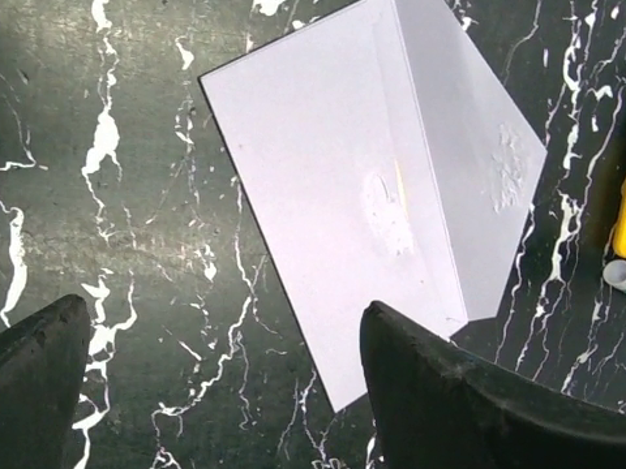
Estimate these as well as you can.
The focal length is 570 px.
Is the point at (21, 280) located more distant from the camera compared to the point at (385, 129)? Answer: No
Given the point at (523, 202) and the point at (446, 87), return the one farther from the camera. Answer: The point at (523, 202)
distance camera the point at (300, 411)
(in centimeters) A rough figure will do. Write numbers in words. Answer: Thirty-four centimetres
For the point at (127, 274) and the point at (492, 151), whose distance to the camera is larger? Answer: The point at (492, 151)
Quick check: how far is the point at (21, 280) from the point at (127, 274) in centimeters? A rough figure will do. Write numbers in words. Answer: Five centimetres
